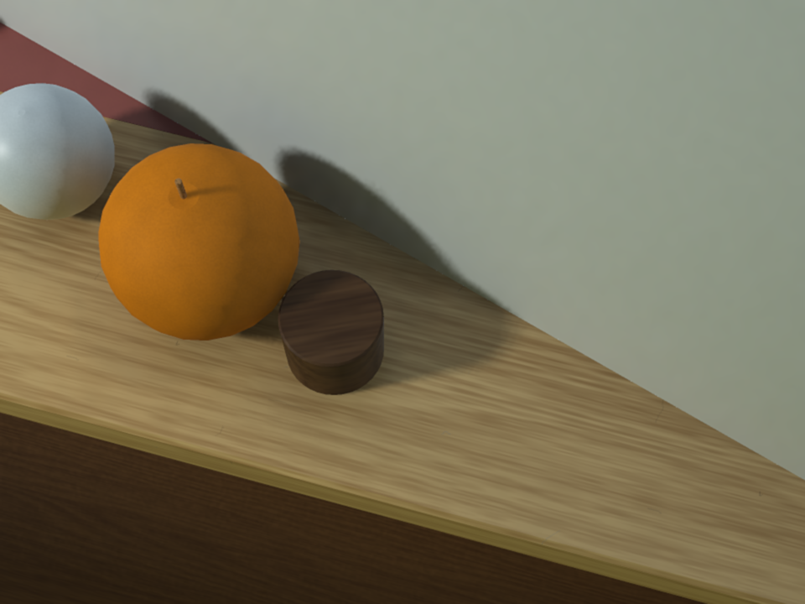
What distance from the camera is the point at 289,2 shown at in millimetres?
318

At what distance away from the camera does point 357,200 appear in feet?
1.343

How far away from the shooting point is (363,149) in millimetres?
371

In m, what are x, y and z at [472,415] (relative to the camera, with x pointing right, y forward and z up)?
(0.028, 0.395, -0.046)

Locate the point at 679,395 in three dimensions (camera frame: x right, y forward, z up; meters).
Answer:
(0.110, 0.387, -0.037)

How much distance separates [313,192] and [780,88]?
0.775 ft

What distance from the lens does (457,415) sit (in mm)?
395

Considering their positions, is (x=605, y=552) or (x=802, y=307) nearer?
(x=802, y=307)

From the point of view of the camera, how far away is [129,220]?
35.4 cm

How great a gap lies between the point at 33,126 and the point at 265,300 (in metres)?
0.116

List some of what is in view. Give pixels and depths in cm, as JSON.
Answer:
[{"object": "cylinder", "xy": [332, 331], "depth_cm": 37.2}]

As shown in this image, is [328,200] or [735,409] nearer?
[735,409]

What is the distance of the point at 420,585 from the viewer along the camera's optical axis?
1203mm

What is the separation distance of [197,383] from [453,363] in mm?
105

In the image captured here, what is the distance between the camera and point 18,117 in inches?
15.12

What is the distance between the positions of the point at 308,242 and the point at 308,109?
0.243 ft

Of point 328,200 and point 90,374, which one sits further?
point 328,200

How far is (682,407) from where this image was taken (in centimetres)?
39.5
